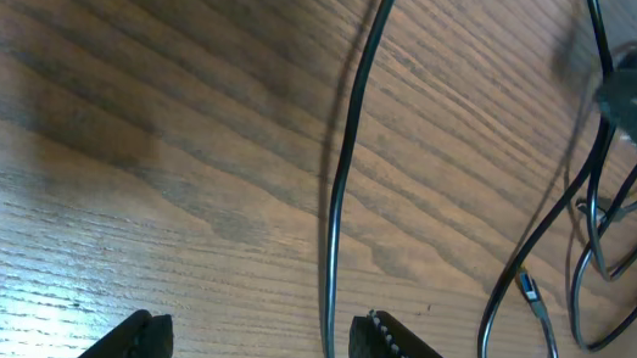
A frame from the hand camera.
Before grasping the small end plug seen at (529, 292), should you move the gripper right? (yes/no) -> Yes.
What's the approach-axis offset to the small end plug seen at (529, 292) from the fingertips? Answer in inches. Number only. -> 4.9
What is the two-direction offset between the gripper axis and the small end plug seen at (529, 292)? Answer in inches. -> right by 6.6 and down by 3.6
